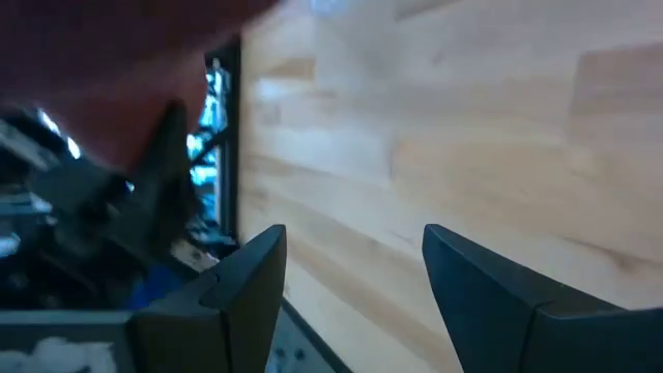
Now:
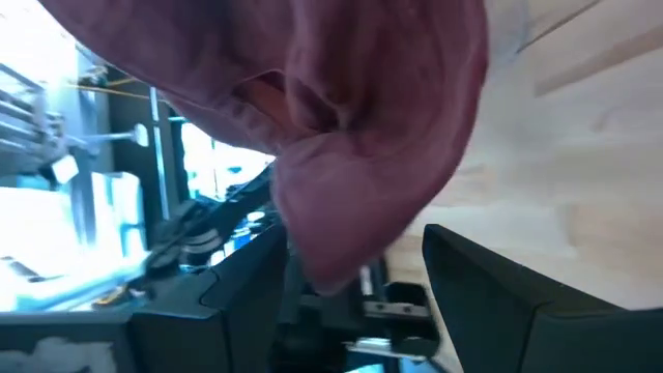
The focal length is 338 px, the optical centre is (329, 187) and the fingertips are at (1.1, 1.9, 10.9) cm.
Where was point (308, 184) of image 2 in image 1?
out of view
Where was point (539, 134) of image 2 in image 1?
[389, 60]
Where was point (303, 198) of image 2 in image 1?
out of view
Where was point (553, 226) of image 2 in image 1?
[379, 158]
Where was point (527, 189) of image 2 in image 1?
[366, 118]
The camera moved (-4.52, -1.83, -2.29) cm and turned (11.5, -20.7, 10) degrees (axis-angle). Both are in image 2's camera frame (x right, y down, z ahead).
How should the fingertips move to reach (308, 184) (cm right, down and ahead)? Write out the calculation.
Match in image 1: out of view, so can't triangulate
Depth ≈ 9.9 cm
Right of the camera = (x − centre x) × depth ÷ focal length = (308 − 329) × 9.9 ÷ 338 = -0.6 cm
Down from the camera = (y − centre y) × depth ÷ focal length = (184 − 187) × 9.9 ÷ 338 = -0.1 cm
From the fingertips = (right, down, depth) − fingertips = (-0.6, -0.1, 9.9) − (1.1, 1.9, 10.9) = (-1.7, -2.0, -1.0) cm
Would the fingertips close on that exact spot? no
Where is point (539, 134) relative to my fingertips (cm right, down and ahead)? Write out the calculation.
Match in image 1: (389, 60)
Lens distortion: small, but the parallax is too slight for a reliable depth
Depth ≈ 27.7 cm
Right of the camera ≈ 17.4 cm
Down from the camera ≈ -4.4 cm
From the fingertips = (right, down, depth) − fingertips = (17.4, -4.4, 27.7) − (1.1, 1.9, 10.9) = (16.3, -6.3, 16.8) cm
Would the fingertips close on that exact spot? no
